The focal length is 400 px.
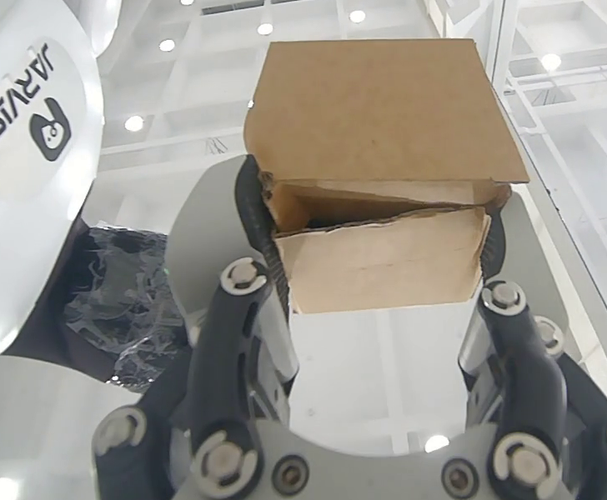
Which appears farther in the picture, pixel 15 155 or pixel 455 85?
pixel 15 155

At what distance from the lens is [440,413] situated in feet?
18.03

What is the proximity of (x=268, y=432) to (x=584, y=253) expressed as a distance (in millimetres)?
6398

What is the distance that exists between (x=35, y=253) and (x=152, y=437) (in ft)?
0.74

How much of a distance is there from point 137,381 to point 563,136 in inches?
287.54

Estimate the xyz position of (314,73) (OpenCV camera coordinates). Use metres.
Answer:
(0.003, -0.060, 0.133)

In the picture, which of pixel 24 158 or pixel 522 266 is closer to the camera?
pixel 522 266

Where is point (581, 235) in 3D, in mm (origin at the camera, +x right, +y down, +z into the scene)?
(4036, -164, 5236)

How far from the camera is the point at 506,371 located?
0.244 feet

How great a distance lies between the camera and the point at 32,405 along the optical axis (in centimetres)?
607.4

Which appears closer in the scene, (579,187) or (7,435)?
(579,187)

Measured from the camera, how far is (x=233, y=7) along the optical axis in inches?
326.43

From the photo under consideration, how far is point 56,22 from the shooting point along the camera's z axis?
9.94 inches

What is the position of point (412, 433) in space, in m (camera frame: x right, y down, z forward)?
(1.477, 2.510, 5.550)

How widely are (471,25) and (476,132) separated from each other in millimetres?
7848

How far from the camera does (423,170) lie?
3.99 inches

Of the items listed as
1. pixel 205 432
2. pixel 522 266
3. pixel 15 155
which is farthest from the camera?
pixel 15 155

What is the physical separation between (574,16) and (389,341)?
279.38 inches

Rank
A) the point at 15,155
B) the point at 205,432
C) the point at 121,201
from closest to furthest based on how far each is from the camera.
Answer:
1. the point at 205,432
2. the point at 15,155
3. the point at 121,201

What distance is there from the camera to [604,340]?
14.840 ft

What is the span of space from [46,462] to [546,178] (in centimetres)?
802.8

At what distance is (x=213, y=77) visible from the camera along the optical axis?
313.24 inches

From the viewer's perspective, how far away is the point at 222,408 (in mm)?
72
